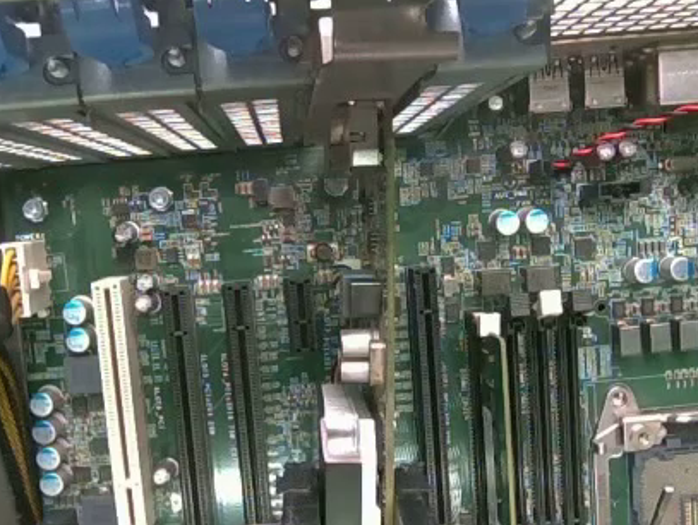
Q: Depth-wise, which is further back, the motherboard seen at [592, 237] or the point at [290, 71]?
A: the motherboard seen at [592, 237]
Q: Depth-wise, which is further back, the gpu seen at [349, 441] or the point at [549, 210]?
A: the point at [549, 210]
Q: Depth-wise, which is further back, the point at [573, 244] or the point at [204, 28]?
A: the point at [573, 244]
Q: is the point at [23, 199] closer than 10 centimetres to the camera
(Y/N)
A: N
Q: Checking: how far is the point at [14, 356] from my camera right now (cm)? A rough figure will do. Spell it out.
A: twenty-two centimetres
Q: Please report the distance between the lens and the point at [105, 319]. Use cm. A rough figure will do. Spell it out.
A: twenty-one centimetres
